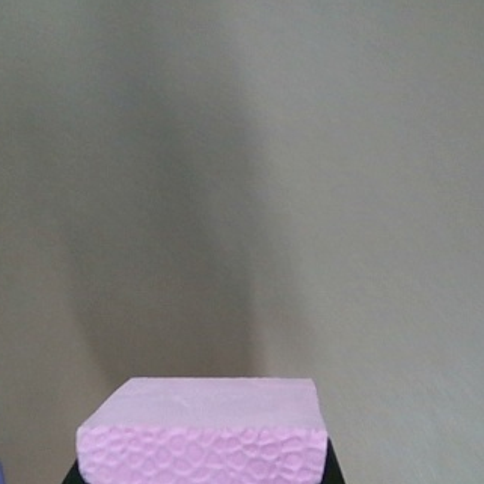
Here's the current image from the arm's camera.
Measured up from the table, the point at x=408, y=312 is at 0 mm.
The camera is 262 mm above the table.
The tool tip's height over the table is 97 mm.
